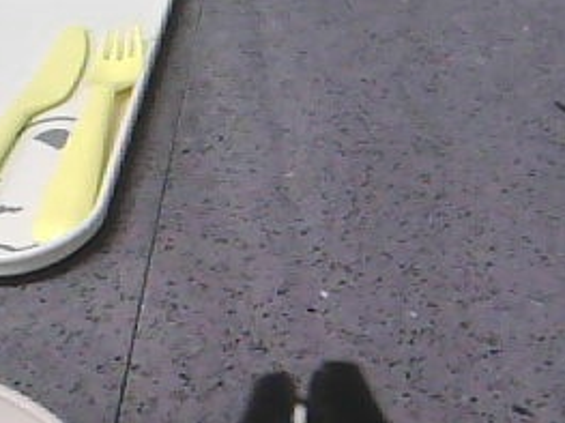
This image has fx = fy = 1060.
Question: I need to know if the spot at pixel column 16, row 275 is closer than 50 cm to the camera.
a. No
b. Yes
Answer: b

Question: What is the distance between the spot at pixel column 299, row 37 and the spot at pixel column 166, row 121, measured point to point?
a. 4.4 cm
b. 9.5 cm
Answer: b

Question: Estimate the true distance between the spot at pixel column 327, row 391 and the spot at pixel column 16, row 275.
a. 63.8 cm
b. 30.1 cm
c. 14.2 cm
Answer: b

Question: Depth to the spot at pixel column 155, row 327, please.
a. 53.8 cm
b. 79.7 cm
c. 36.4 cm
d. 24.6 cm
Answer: c

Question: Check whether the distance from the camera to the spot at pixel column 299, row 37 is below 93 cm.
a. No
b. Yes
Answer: b

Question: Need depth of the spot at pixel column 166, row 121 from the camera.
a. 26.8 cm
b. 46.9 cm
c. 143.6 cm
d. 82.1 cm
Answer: b

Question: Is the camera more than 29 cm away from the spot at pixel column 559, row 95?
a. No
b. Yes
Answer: b

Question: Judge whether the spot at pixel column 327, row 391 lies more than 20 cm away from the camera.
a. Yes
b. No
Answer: b

